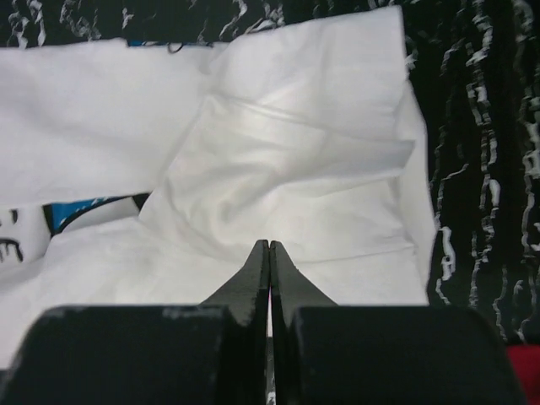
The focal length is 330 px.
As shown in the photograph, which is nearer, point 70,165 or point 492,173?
point 70,165

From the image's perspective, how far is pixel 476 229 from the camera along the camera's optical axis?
1.082 ft

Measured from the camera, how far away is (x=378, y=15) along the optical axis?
27.2cm

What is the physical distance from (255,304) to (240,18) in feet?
0.955

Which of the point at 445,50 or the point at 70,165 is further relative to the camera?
the point at 445,50

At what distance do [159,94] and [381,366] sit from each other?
0.282 meters

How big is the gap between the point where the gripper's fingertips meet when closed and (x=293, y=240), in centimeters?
14.1

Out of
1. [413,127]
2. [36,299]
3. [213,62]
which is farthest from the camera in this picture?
[413,127]

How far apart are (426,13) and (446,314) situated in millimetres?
383

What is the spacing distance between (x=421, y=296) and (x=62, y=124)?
0.347 metres

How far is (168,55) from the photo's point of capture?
0.270 m

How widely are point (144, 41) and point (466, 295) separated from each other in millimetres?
382

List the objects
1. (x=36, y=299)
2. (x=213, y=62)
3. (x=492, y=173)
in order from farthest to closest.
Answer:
1. (x=492, y=173)
2. (x=213, y=62)
3. (x=36, y=299)

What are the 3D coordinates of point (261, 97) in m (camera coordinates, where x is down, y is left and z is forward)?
(-0.096, 0.011, 0.291)

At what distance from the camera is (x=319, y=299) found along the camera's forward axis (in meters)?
0.083

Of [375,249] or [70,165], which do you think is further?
[375,249]

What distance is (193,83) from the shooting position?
10.91 inches

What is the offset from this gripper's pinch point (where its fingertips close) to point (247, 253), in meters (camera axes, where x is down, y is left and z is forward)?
(0.021, 0.020, 0.134)

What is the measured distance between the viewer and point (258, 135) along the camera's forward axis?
0.961 feet

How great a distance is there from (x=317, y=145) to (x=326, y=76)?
6.0cm

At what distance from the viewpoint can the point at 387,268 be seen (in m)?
0.310

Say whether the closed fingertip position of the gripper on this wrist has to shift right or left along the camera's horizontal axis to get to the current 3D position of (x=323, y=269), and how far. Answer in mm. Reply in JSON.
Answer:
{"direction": "right", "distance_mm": 47}

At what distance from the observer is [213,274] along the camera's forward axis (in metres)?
0.275

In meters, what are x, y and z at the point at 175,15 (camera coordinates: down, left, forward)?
(-0.167, 0.085, 0.286)

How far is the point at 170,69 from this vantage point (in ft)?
0.890

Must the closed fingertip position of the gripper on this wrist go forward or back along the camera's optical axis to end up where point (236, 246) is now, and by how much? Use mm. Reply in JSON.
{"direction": "forward", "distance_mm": 132}

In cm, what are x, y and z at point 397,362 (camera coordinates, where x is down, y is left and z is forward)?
(1.5, -1.2, 3.1)
